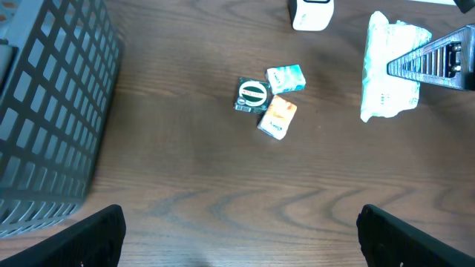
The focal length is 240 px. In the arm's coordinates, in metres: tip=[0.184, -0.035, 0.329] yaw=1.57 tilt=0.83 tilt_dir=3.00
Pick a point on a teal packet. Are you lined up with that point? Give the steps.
Teal packet: at (251, 103)
Where the gripper would land if lowered straight down: (209, 224)
Error right in the image ≈ 0.070 m
Error up in the image ≈ 0.223 m
Image right, in the arm's axes = (cos(yaw), sin(yaw)) = (cos(1.57), sin(1.57)) = (0.001, 1.000)
Image up, in the arm's axes = (-sin(yaw), cos(yaw)) = (-1.000, 0.001)
Move = error right · image right + error up · image up = 0.070 · (0.001, 1.000) + 0.223 · (-1.000, 0.001) = (-0.223, 0.070) m
Target = tip + move = (0.184, -0.035) + (-0.223, 0.070) = (-0.039, 0.035) m
Distance to move = √((-0.223)² + 0.070²) = 0.234 m
Lined up (within 0.02 m)? 0.234 ≥ 0.02, so no
